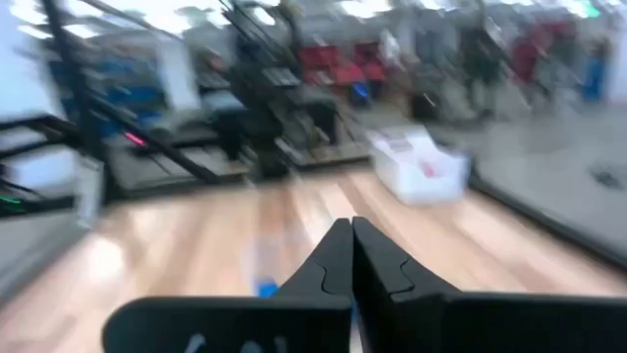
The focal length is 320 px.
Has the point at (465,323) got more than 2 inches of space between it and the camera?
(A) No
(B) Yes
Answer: (A) No
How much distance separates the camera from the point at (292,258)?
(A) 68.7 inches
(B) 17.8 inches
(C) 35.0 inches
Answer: (B) 17.8 inches
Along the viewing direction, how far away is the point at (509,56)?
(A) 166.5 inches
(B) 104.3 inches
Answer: (A) 166.5 inches
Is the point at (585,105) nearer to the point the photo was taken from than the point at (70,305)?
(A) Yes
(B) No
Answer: (B) No
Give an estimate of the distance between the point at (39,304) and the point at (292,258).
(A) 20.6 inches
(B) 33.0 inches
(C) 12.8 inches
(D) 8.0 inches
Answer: (C) 12.8 inches
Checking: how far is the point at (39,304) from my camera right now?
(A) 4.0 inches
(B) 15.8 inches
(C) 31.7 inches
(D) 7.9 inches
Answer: (B) 15.8 inches
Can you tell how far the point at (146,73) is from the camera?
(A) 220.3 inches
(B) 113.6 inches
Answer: (B) 113.6 inches
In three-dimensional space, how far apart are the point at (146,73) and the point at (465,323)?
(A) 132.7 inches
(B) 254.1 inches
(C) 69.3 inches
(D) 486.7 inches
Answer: (A) 132.7 inches
